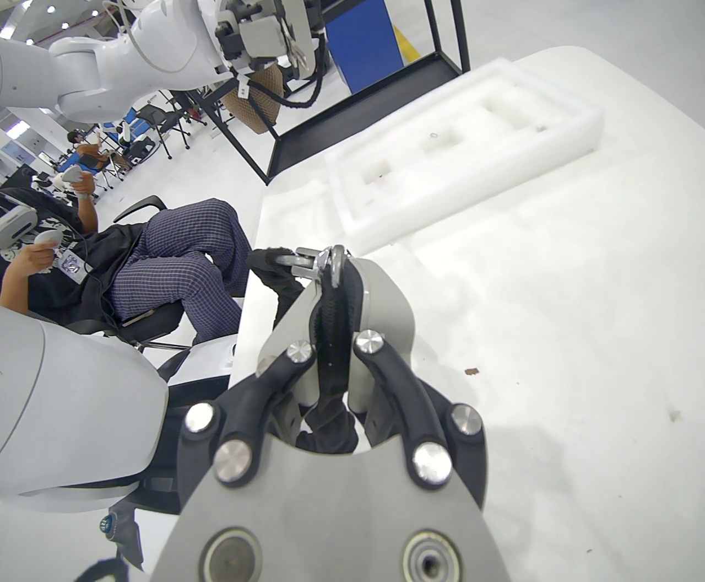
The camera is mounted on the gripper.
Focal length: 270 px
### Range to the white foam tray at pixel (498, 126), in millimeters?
296 mm.

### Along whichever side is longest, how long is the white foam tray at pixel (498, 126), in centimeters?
29.6 cm.

